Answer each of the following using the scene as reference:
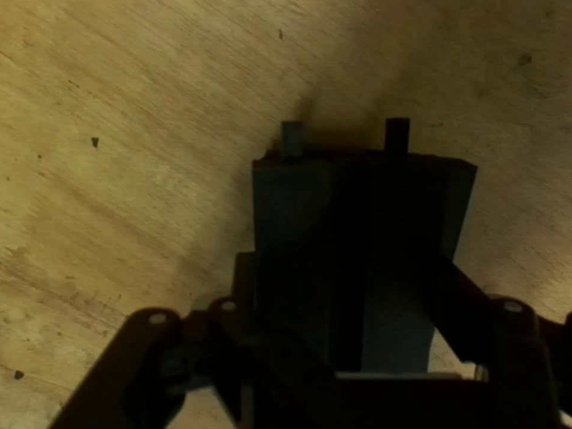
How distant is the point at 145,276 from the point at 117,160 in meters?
0.060

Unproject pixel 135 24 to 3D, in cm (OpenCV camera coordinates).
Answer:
(-6.3, -7.9, 18.0)

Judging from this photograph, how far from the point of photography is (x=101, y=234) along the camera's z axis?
209 mm

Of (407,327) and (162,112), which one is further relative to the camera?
(162,112)

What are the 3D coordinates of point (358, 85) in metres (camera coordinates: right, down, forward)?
(0.031, -0.055, 0.189)

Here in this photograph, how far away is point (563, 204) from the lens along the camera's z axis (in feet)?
0.678

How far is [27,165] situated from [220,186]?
0.091m

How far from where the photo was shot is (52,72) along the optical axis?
18.5 cm

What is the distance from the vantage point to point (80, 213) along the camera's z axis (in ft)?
0.675

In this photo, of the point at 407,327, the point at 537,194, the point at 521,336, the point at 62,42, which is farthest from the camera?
the point at 537,194

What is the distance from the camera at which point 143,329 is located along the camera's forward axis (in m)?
0.106

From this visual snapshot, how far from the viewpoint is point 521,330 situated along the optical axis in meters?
0.111

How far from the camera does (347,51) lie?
0.605ft

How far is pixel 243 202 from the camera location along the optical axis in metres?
0.205

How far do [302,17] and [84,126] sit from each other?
0.349 feet

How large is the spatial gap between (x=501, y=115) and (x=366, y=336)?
0.369 ft

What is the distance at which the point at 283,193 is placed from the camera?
14.0 centimetres

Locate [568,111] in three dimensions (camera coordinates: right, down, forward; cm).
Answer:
(12.0, -4.4, 19.4)

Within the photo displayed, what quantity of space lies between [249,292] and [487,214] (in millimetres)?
132

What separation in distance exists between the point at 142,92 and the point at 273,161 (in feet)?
0.269

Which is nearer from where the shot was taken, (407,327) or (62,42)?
(407,327)

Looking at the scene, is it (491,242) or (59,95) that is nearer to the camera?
(59,95)

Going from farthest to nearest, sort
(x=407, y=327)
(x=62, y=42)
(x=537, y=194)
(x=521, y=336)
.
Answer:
(x=537, y=194), (x=62, y=42), (x=407, y=327), (x=521, y=336)
